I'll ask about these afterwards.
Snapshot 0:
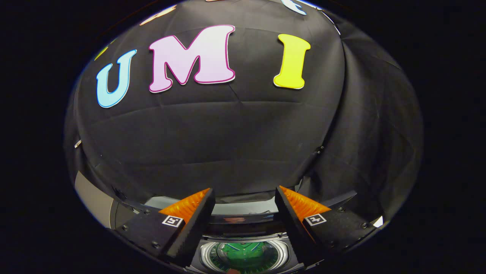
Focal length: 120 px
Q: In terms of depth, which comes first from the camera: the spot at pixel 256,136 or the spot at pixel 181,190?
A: The spot at pixel 256,136
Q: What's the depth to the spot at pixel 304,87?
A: 43.6 cm
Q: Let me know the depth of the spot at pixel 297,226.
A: 6.6 cm
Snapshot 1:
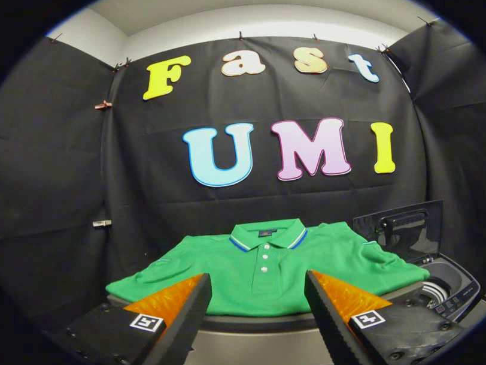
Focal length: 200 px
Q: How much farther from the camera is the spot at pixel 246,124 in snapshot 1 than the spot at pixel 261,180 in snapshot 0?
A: 14.4 cm
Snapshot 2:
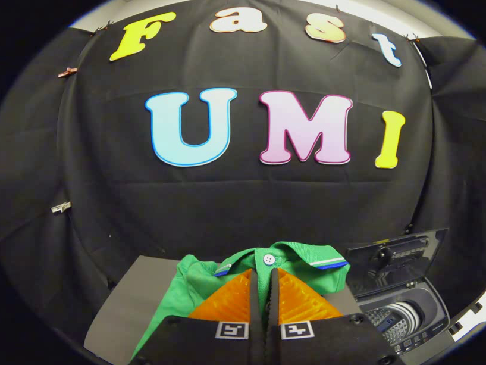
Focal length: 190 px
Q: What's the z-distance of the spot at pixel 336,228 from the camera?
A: 76.8 cm
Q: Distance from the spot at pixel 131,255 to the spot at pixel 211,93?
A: 90.1 cm
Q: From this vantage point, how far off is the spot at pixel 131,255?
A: 79.5 cm
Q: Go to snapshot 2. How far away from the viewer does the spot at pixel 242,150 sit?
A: 67.7 cm
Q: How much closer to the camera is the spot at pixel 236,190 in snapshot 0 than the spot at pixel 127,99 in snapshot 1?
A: 13.8 cm
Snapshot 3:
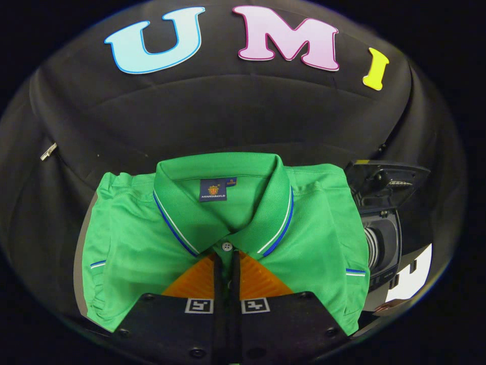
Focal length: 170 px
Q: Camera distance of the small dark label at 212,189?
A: 16.6 cm
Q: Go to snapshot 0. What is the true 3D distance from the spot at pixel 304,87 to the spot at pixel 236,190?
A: 78.2 cm
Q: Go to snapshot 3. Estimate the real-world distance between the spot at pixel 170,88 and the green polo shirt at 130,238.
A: 52.5 cm
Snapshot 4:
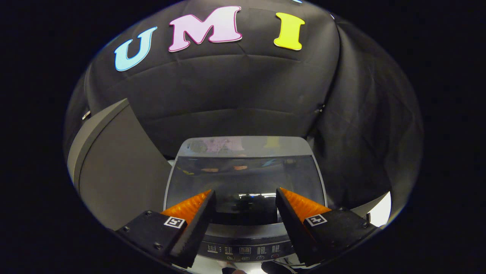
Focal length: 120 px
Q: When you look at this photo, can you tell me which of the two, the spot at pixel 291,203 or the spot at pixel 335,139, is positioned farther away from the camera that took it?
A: The spot at pixel 335,139
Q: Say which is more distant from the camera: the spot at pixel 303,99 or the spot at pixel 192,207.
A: The spot at pixel 303,99
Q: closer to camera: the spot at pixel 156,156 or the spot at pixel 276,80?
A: The spot at pixel 156,156
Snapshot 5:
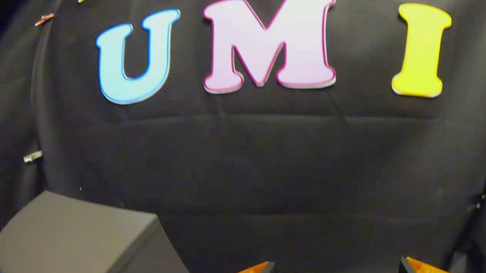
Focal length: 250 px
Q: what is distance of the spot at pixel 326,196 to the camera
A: 67.3 cm
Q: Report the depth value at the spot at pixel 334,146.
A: 62.8 cm
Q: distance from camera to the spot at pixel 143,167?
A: 80.6 cm
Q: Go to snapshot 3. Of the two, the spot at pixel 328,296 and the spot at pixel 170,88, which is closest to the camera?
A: The spot at pixel 328,296
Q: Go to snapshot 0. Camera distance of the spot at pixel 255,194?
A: 83.9 cm
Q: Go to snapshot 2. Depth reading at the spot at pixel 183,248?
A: 78.2 cm
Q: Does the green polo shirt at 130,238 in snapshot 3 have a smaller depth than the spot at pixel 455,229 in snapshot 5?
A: Yep
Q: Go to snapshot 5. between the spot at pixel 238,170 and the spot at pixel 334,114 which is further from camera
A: The spot at pixel 238,170
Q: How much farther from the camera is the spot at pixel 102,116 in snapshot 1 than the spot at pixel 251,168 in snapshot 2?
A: 17.3 cm
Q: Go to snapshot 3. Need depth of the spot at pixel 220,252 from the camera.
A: 13.0 cm
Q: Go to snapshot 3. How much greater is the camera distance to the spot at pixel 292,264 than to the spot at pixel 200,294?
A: 5.6 cm
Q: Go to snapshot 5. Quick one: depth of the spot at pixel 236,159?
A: 71.2 cm
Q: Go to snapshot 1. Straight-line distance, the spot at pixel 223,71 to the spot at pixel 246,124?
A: 38.9 cm
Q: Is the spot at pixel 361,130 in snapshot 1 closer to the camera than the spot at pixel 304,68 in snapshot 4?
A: Nope
